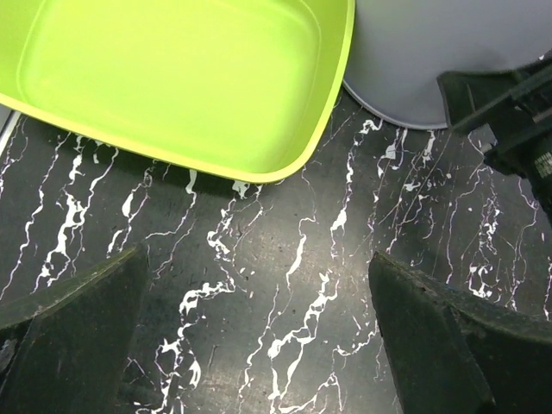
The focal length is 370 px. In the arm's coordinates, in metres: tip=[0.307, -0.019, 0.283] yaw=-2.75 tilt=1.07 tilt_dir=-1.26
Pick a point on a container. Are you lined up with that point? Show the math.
Container: at (422, 38)
Spot straight below the gripper: (226, 274)
Offset right in the picture ~ 0.170 m
Offset up in the picture ~ 0.211 m
Picture right, in the arm's axes = (cos(yaw), sin(yaw)) = (cos(-2.75), sin(-2.75)) = (-0.924, -0.382)
Picture up, in the arm's axes = (-sin(yaw), cos(yaw)) = (0.382, -0.924)
Move = offset right * picture right + offset up * picture up = 0.170 * (-0.924, -0.382) + 0.211 * (0.382, -0.924) = (-0.076, -0.260) m
New position = tip + move = (0.307, -0.019) + (-0.076, -0.260) = (0.231, -0.279) m
Distance to move = sqrt((-0.076)**2 + (-0.260)**2) = 0.271 m
Lined up (within 0.02 m)? 0.271 >= 0.02, so no
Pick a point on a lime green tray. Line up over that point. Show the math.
Lime green tray: at (193, 81)
Spot straight below the gripper: (226, 274)
Offset right in the picture ~ -0.043 m
Offset up in the picture ~ 0.226 m
Picture right, in the arm's axes = (cos(yaw), sin(yaw)) = (cos(-2.75), sin(-2.75)) = (-0.924, -0.382)
Picture up, in the arm's axes = (-sin(yaw), cos(yaw)) = (0.382, -0.924)
Move = offset right * picture right + offset up * picture up = -0.043 * (-0.924, -0.382) + 0.226 * (0.382, -0.924) = (0.126, -0.192) m
New position = tip + move = (0.307, -0.019) + (0.126, -0.192) = (0.433, -0.211) m
Distance to move = sqrt(0.126**2 + (-0.192)**2) = 0.230 m
Lined up to begin with (within 0.02 m)? 0.230 >= 0.02, so no
